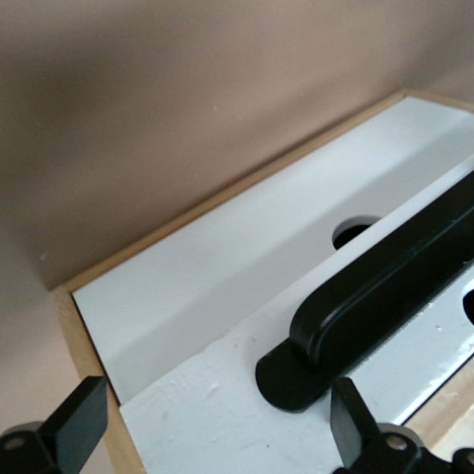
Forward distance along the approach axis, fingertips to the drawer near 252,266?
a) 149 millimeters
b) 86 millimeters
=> b) 86 millimeters
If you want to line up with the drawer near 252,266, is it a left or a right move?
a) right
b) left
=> a) right
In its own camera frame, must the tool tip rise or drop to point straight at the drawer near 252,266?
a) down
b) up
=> b) up
